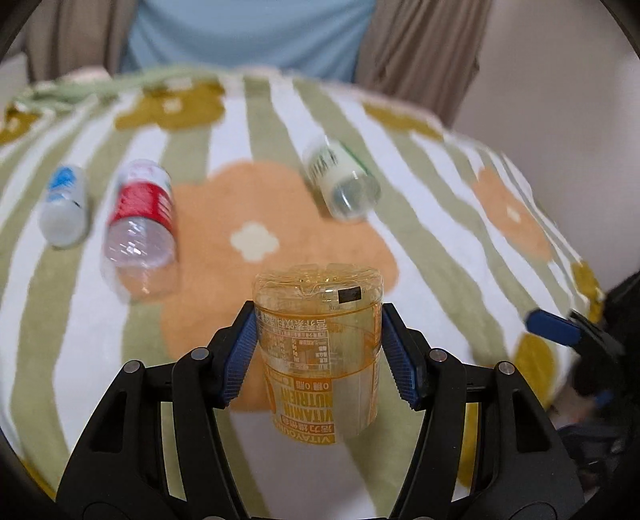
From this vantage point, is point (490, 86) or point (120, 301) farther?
point (490, 86)

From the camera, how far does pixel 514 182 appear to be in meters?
0.550

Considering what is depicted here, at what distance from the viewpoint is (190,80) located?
0.460 metres

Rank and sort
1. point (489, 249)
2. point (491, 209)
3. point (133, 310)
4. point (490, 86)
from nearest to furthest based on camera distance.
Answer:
point (133, 310)
point (489, 249)
point (491, 209)
point (490, 86)

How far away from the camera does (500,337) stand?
22.8cm

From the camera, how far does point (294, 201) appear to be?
0.305m

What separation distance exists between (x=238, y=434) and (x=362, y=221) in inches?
10.35

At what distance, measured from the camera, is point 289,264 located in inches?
9.34

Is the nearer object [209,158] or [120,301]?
[120,301]

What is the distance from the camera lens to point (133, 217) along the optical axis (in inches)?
6.46

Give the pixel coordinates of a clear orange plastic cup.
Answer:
[320,352]

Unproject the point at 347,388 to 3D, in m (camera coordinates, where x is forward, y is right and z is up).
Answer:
(0.092, 0.012, -0.058)

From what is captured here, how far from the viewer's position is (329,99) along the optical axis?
0.534 m

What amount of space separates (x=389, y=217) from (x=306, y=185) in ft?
0.404

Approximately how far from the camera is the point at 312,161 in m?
0.332

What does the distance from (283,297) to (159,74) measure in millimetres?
745

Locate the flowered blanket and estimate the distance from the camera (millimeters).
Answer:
[279,207], 291 millimeters

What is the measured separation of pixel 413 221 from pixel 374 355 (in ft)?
0.898

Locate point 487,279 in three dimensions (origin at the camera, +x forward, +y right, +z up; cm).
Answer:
(29.2, 23.9, -4.2)
